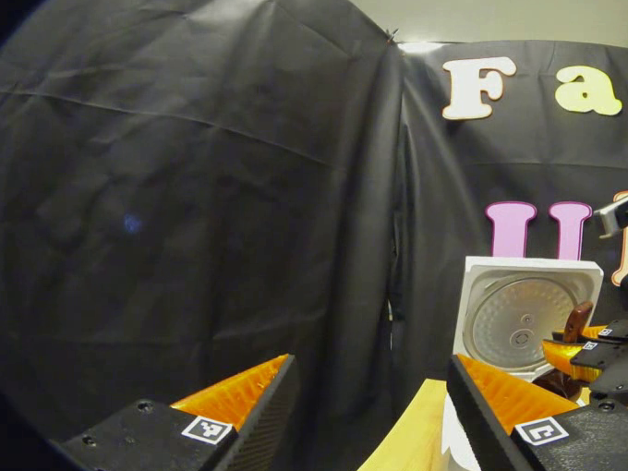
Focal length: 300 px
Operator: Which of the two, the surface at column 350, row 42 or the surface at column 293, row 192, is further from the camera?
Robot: The surface at column 350, row 42.
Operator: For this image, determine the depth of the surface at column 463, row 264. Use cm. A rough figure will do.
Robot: Roughly 76 centimetres.
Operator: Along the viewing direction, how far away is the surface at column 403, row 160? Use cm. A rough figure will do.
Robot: Roughly 88 centimetres.
